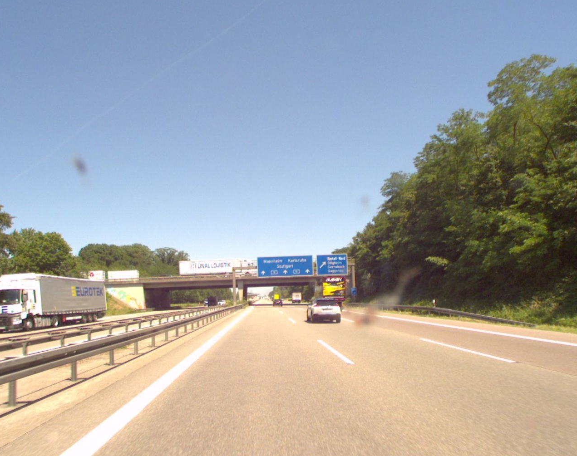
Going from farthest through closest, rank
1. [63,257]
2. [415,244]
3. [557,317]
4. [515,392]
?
[63,257] > [415,244] > [557,317] > [515,392]

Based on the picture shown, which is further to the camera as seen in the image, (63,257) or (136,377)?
(63,257)

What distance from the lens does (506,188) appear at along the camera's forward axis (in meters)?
39.3

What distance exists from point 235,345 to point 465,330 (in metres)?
11.2

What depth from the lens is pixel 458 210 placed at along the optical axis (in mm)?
37285

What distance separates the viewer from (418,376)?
8232mm

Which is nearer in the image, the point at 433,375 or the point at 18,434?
the point at 18,434

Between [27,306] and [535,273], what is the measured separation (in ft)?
115

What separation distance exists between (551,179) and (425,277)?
872 inches

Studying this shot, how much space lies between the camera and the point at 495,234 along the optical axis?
35.3 m

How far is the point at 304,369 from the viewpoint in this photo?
8.98 m

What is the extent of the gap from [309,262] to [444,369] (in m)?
66.1

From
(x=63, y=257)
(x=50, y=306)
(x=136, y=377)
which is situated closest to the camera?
(x=136, y=377)

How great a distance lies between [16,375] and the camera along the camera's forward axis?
18.1ft

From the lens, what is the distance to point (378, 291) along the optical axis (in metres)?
70.4

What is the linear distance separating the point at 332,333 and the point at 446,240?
95.5 ft

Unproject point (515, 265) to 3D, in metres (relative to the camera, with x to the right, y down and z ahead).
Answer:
(16.44, 2.88, 33.47)

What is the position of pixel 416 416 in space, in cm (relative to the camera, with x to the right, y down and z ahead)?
(161, 237, 542)

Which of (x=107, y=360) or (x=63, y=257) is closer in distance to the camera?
(x=107, y=360)

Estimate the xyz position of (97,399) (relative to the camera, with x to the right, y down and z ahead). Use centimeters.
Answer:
(-295, 259, 628)

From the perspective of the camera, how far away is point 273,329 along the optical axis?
21.2 metres

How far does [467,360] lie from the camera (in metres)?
10.3

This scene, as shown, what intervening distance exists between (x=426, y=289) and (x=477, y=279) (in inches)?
576
